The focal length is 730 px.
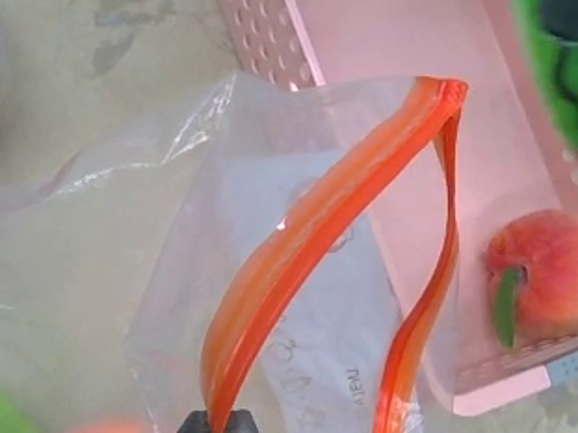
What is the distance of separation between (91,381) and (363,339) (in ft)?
0.445

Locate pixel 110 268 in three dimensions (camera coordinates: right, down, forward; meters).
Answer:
(-0.089, 0.026, 0.355)

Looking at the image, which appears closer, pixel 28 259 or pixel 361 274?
pixel 28 259

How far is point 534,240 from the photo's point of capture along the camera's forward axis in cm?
40.2

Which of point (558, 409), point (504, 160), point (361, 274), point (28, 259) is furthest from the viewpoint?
point (504, 160)

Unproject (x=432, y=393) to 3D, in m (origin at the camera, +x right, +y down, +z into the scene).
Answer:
(0.064, 0.079, 0.319)

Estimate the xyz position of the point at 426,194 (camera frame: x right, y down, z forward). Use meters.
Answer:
(0.083, -0.012, 0.445)

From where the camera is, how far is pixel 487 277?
439 millimetres

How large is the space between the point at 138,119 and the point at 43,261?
94mm

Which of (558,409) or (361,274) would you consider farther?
(558,409)

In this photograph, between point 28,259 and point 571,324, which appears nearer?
point 28,259

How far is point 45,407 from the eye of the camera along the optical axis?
32.0 centimetres

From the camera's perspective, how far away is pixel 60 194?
1.172 feet

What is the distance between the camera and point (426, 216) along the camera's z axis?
440 millimetres

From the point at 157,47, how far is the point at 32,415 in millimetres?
209

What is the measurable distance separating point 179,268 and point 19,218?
0.081 m

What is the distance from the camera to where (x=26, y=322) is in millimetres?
329

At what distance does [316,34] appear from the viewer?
0.451m

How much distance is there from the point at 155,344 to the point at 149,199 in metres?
0.075

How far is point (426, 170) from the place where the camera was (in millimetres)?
452

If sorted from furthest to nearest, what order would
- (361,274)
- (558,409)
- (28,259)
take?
(558,409), (361,274), (28,259)

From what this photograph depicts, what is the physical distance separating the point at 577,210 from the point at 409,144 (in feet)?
1.197

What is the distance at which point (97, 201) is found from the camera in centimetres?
36.3
